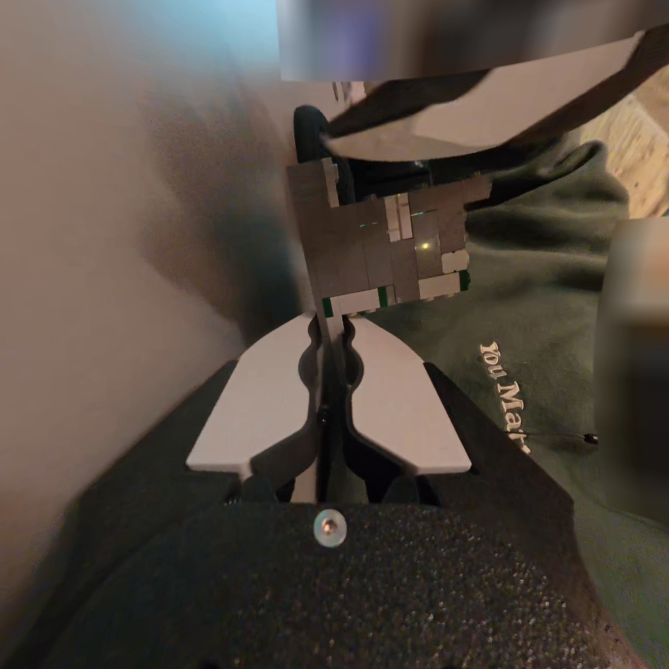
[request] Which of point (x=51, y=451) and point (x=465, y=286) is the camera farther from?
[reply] Point (x=465, y=286)
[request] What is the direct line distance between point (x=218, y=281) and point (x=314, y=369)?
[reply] 6.2 cm
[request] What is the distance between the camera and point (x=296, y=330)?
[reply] 10.9 cm
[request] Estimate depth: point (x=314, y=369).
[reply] 10.7 cm
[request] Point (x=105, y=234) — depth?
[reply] 8.1 cm
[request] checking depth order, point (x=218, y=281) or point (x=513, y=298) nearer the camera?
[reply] Point (x=218, y=281)
